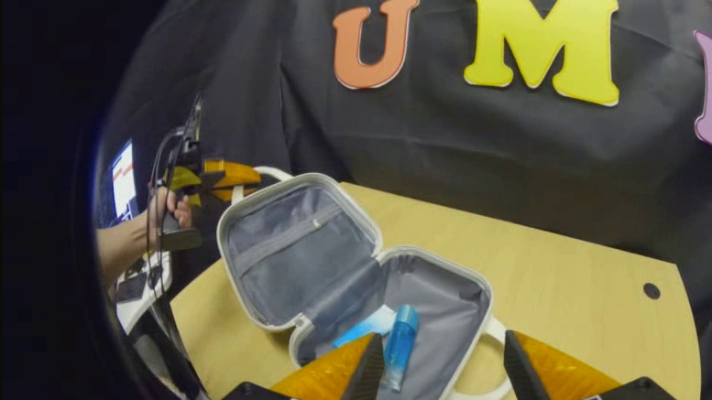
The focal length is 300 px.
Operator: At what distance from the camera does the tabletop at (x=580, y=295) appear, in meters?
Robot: The camera sees the tabletop at (x=580, y=295) at a depth of 0.395 m.
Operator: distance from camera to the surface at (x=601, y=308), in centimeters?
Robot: The range from the camera to the surface at (x=601, y=308) is 35.3 cm.
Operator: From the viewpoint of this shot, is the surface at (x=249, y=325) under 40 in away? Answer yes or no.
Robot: Yes.
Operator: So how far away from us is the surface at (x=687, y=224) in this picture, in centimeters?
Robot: The range from the camera to the surface at (x=687, y=224) is 39.1 cm.
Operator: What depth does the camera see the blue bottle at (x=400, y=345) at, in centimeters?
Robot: From the viewpoint of this photo, the blue bottle at (x=400, y=345) is 31.5 cm away.
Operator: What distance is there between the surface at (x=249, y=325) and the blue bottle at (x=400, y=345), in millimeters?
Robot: distance from the surface at (x=249, y=325) to the blue bottle at (x=400, y=345) is roughly 251 mm
